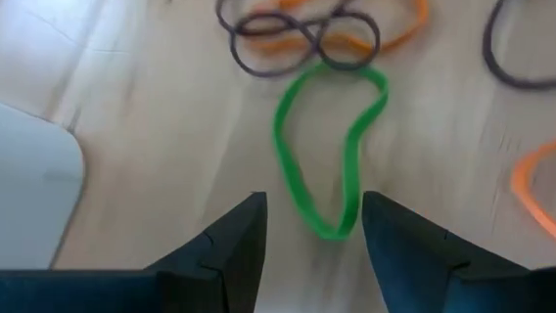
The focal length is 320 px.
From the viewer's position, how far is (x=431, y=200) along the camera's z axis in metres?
0.11

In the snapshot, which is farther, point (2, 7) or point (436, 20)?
point (2, 7)

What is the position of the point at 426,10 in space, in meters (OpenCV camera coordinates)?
(0.058, -0.057, 0.119)

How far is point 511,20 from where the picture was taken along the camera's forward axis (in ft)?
0.37

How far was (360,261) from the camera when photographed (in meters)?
0.11

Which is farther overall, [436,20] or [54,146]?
[54,146]

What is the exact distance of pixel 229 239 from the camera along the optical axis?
0.07 metres

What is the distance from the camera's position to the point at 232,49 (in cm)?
13.6

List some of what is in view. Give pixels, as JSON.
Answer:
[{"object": "orange band", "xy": [343, 41]}]

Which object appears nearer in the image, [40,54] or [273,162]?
[273,162]

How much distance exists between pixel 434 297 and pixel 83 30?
0.18 m

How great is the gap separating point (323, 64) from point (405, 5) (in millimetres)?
40

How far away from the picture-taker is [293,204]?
0.12m

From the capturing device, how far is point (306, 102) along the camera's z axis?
4.95 inches

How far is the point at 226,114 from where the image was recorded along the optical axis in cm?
13.2

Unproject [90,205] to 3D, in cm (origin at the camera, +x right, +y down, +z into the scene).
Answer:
(-8.1, 2.1, 14.0)

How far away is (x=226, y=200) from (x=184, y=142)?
31 millimetres

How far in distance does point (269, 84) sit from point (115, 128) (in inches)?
2.83
